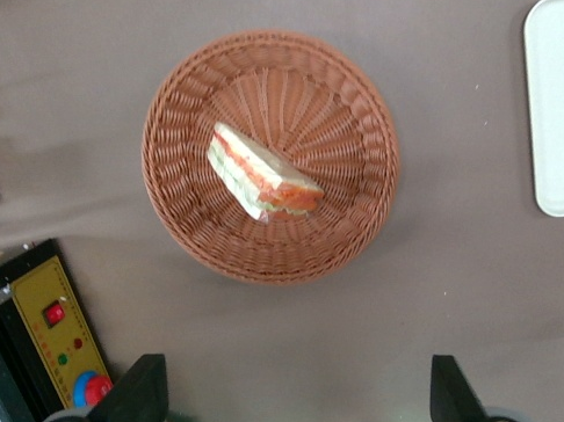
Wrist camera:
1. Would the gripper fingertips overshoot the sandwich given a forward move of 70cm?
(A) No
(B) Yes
(B) Yes
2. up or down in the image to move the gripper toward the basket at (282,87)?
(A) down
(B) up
(B) up
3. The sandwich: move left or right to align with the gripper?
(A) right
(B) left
(A) right
